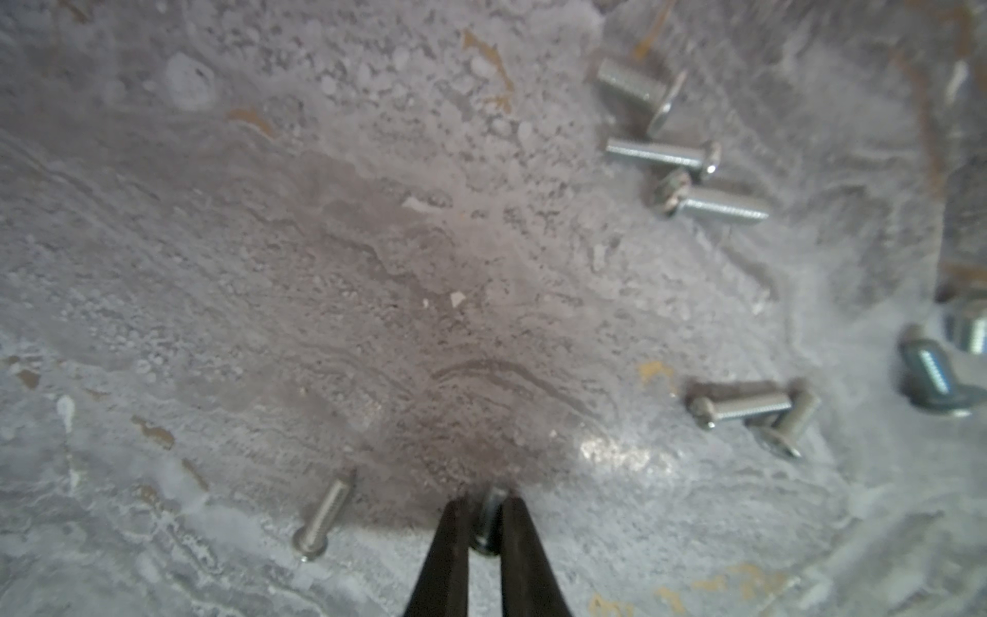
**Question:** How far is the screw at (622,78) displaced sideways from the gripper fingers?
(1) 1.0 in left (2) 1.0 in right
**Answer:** 2

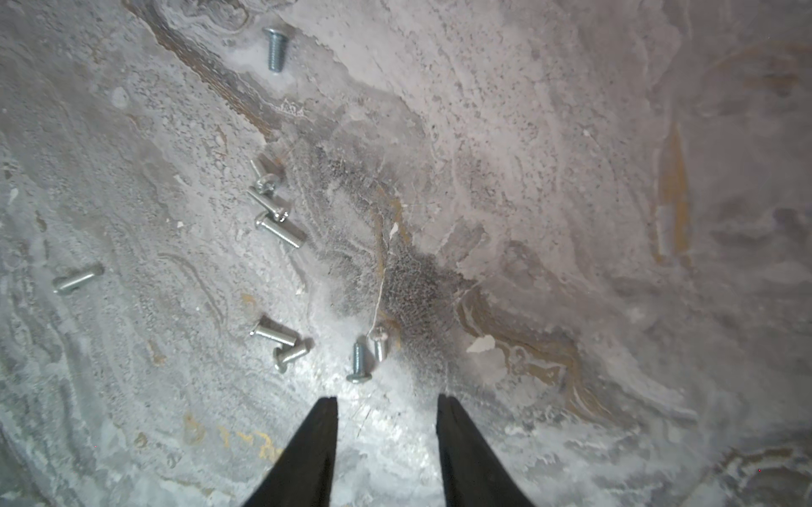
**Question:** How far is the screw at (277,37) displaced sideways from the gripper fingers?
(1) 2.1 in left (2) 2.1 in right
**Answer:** 1

